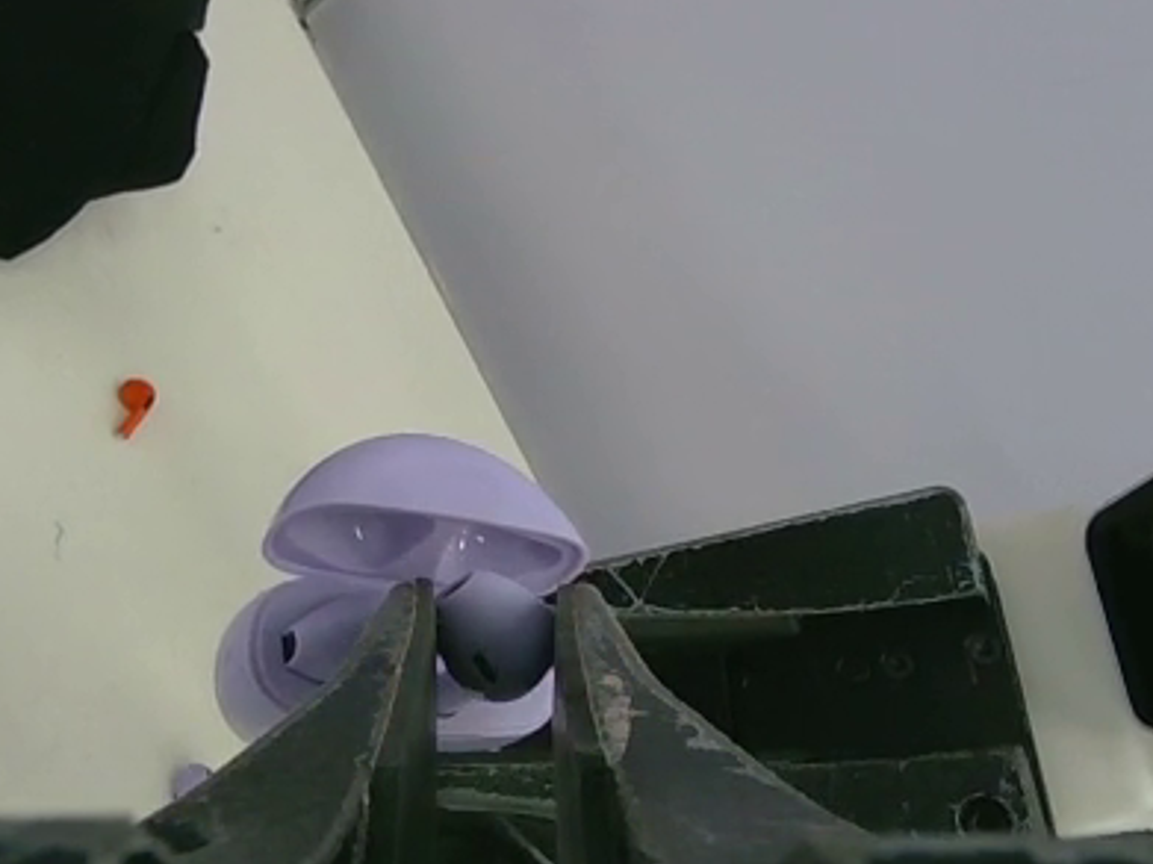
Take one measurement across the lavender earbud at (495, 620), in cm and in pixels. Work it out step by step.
Actual size ≈ 1.6 cm
Endpoints: (495, 576), (495, 700)
Size in the image = 700 - 576 = 124 px
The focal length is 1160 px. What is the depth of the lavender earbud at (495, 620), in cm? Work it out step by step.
Depth = focal length * actual size / size in the image = 1160 * 1.6 / 124 = 15.0 cm
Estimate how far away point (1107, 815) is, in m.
0.197
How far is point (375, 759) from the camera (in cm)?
9.0
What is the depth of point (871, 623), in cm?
20.8
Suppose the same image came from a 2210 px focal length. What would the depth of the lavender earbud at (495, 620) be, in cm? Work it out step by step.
Depth = focal length * actual size / size in the image = 2210 * 1.6 / 124 = 28.5 cm
